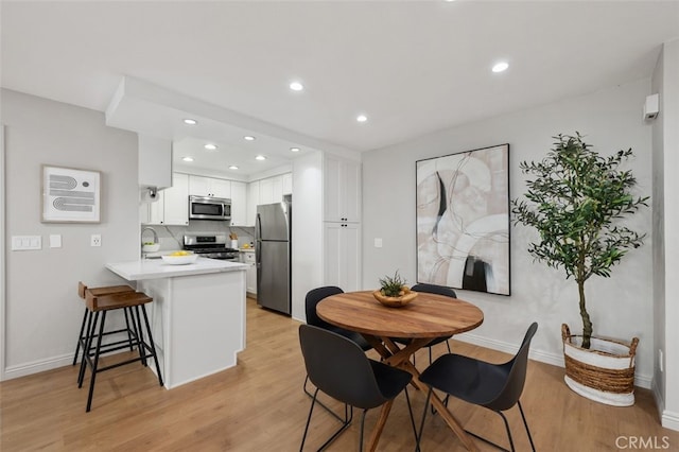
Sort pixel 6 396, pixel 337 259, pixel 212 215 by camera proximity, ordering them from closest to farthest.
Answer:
pixel 6 396
pixel 337 259
pixel 212 215

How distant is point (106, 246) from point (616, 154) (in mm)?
4723

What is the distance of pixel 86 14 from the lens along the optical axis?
65.1 inches

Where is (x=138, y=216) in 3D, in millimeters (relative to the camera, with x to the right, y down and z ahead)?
(-2137, -96, 3156)

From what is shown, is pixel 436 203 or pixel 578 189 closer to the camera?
pixel 578 189

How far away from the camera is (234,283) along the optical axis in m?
2.74

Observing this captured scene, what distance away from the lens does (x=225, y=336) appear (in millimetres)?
2676

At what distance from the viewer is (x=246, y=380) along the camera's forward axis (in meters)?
2.50

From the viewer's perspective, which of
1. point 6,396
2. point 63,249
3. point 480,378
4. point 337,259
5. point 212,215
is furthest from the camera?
point 212,215

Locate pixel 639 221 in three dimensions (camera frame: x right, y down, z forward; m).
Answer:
(2.39, -0.04, 2.37)

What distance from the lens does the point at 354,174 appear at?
172 inches

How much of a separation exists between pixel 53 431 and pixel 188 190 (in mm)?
3968

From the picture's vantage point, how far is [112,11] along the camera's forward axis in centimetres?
163

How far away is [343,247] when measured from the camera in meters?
4.19

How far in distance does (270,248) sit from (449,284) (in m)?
2.71

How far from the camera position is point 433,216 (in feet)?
11.7

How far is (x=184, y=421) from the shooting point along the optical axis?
195 cm

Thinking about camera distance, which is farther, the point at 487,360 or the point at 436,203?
the point at 436,203

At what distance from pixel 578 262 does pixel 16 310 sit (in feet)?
15.2

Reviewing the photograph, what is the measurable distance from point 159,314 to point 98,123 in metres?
2.00

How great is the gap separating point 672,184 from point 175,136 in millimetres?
4185

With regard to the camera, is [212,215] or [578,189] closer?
[578,189]

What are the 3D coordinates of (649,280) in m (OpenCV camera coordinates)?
(2.45, 0.43, 2.35)
